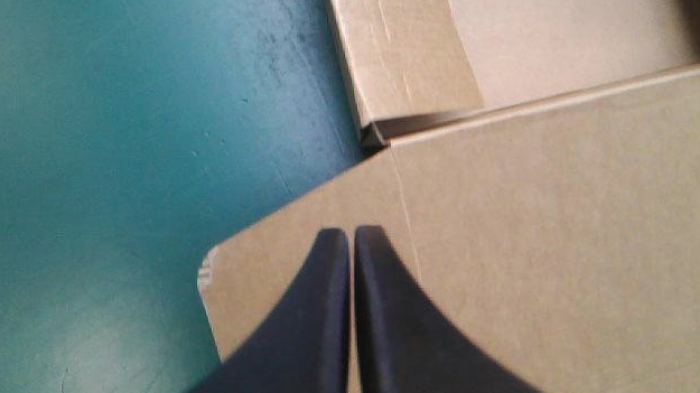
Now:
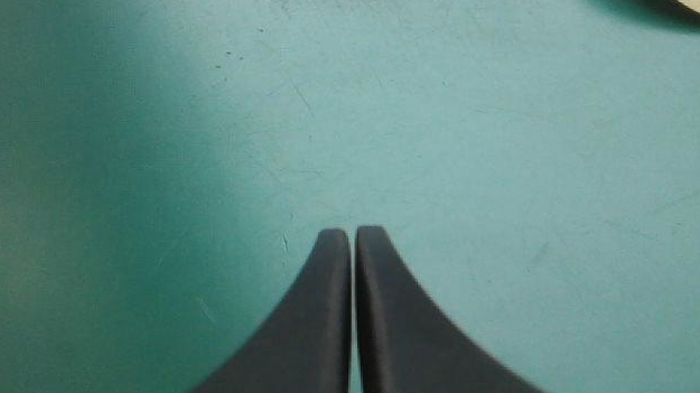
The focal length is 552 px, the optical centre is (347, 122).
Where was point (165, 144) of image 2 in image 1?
[141, 256]
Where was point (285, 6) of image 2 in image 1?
[272, 64]
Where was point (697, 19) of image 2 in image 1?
out of view
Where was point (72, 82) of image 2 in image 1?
[24, 165]
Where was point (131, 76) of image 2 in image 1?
[94, 160]
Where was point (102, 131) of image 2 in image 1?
[68, 235]
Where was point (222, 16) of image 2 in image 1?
[197, 75]
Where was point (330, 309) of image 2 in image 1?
on the gripper
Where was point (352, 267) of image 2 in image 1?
on the gripper
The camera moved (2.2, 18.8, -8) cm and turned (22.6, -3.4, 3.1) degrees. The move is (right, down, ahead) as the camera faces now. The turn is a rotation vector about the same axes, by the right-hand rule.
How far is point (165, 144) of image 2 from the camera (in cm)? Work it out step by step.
Match in image 1: (141, 256)
Lens distortion: small
With the camera's turn undone = (141, 256) rotated by (-22.6, 3.4, -3.1) degrees = (155, 533)
Disparity in y = 533 − 144 = 389 px
Pixels from centre = 533 − 122 = 411 px
Depth = (focal length × move down − pixels from centre × move ahead) / disparity = (552 × 18.8 − 411 × (-8)) / 389 = (10377.6 − (-3288)) / 389 = 13665.6 / 389 = 35.1 cm
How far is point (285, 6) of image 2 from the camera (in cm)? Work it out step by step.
Match in image 1: (272, 64)
Lens distortion: small
With the camera's turn undone = (272, 64) rotated by (-22.6, 3.4, -3.1) degrees = (306, 290)
Disparity in y = 290 − 6 = 284 px
Pixels from centre = 290 − 122 = 168 px
Depth = (focal length × move down − pixels from centre × move ahead) / disparity = (552 × 18.8 − 168 × (-8)) / 284 = (10377.6 − (-1344)) / 284 = 11721.6 / 284 = 41.3 cm
